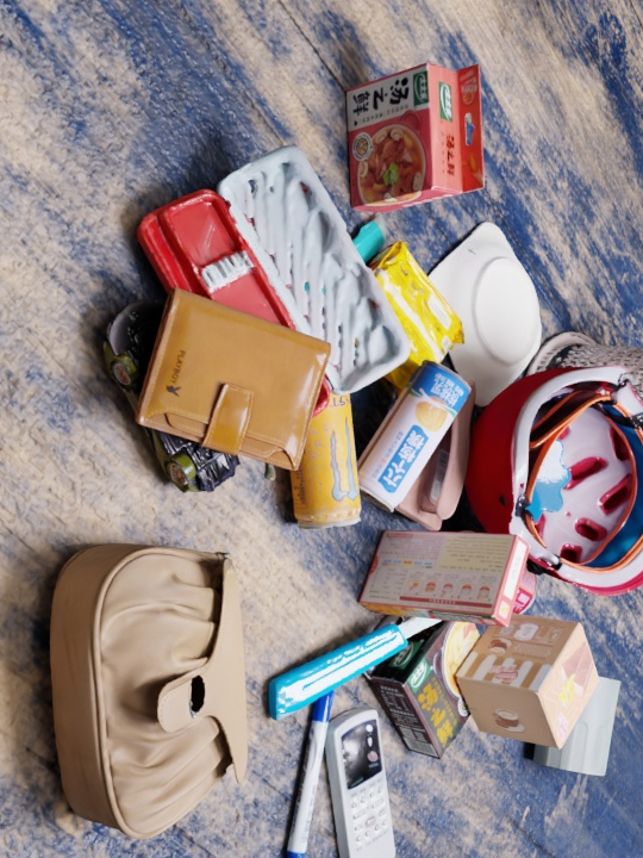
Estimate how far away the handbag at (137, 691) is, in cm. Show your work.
Edge pixels: (132, 543), (143, 838)
Actual span: about 21.2 cm
Span in the image = sqrt((143 - 132)^2 + (838 - 543)^2) = 295 px
Focal length: about 1090 px
Depth = focal length * actual span / span in the image = 1090 * 21.2 / 295 = 78.3 cm
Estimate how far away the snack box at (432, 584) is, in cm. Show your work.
Edge pixels: (369, 566), (519, 582)
Actual span: about 13.5 cm
Span in the image = sqrt((519 - 369)^2 + (582 - 566)^2) = 151 px
Depth = focal length * actual span / span in the image = 1090 * 13.5 / 151 = 97.5 cm
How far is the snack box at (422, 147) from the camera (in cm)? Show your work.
Edge pixels: (415, 66), (415, 204)
Actual span: about 12.5 cm
Span in the image = 204 - 66 = 138 px
Depth = focal length * actual span / span in the image = 1090 * 12.5 / 138 = 98.7 cm
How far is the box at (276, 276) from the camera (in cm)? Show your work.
Edge pixels: (228, 174), (348, 393)
Actual span: about 20.0 cm
Span in the image = sqrt((348 - 228)^2 + (393 - 174)^2) = 250 px
Depth = focal length * actual span / span in the image = 1090 * 20.0 / 250 = 87.2 cm
